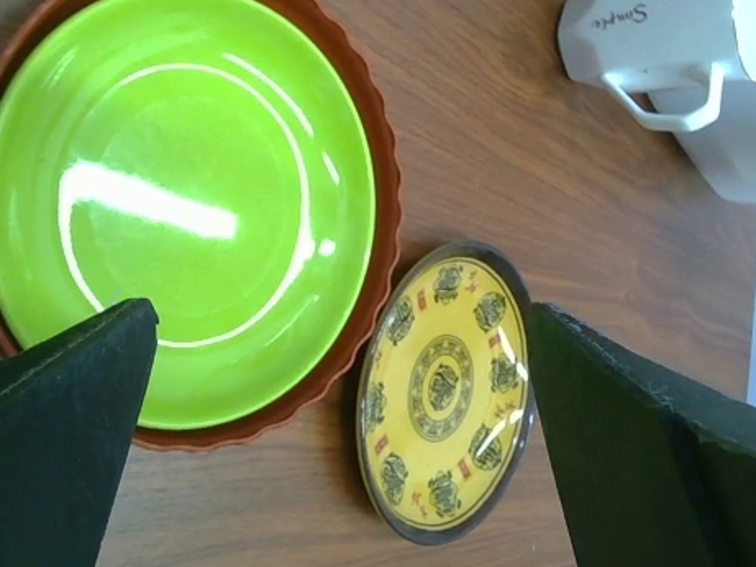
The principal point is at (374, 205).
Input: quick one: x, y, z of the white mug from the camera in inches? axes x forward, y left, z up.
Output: (14.1, -6.9, 4.1)
